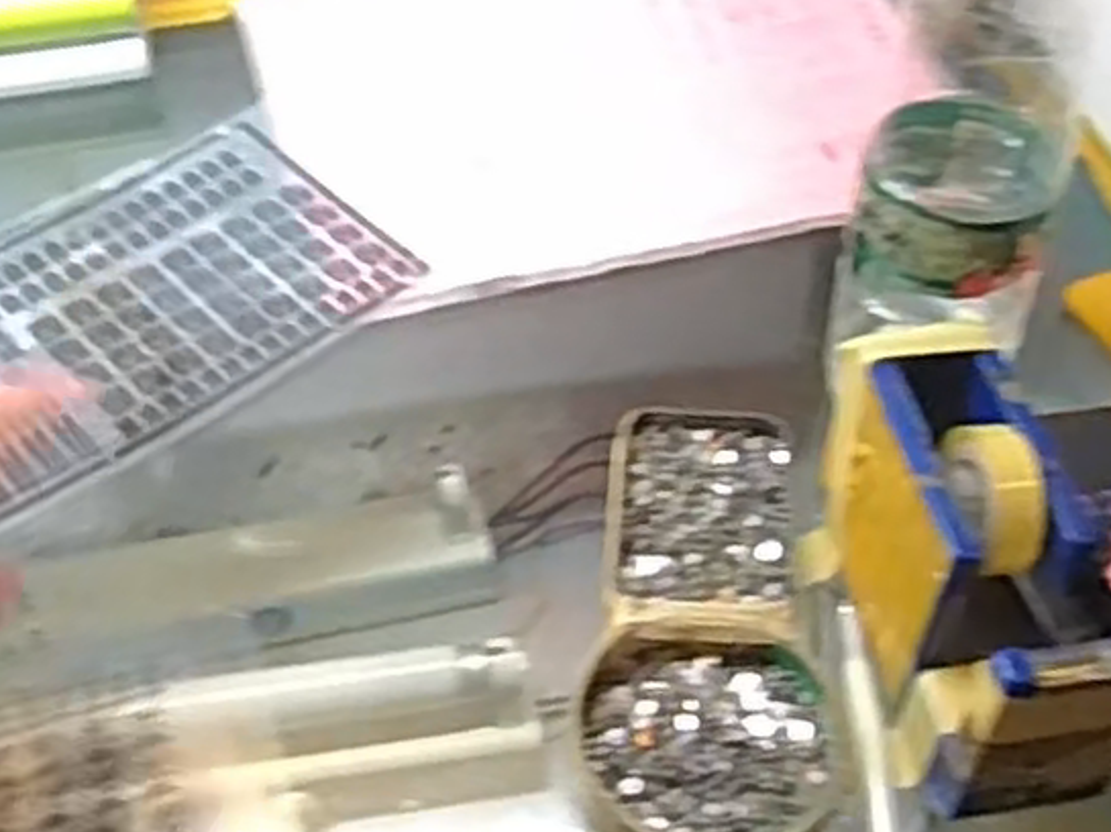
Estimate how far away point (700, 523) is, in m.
0.46
